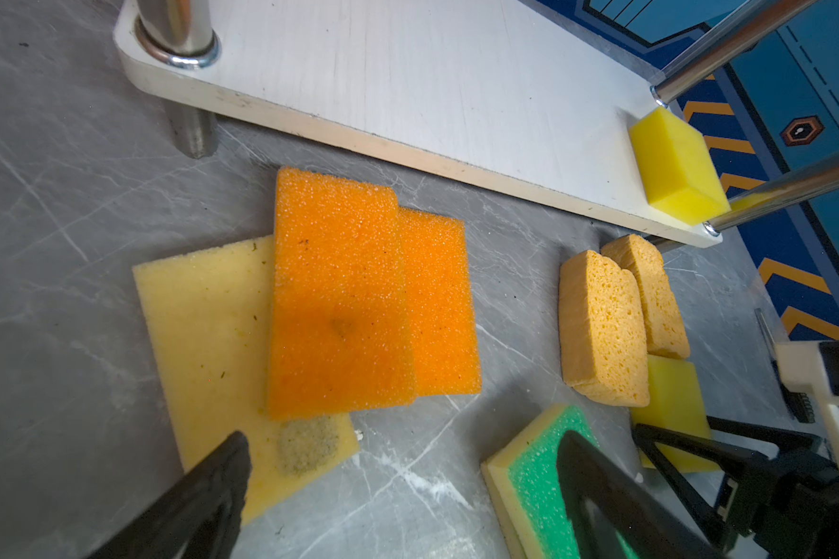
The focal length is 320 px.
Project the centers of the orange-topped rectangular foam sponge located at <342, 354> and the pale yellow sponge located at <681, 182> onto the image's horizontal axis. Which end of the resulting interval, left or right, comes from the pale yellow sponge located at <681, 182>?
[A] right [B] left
A
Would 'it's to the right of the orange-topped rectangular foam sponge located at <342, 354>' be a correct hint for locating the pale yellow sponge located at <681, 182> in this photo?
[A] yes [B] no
A
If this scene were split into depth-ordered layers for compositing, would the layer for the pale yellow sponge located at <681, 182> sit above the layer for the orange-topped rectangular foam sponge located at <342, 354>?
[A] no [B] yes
A
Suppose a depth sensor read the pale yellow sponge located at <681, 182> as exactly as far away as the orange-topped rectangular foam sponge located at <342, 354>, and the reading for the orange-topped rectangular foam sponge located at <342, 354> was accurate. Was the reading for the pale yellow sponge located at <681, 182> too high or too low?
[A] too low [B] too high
A
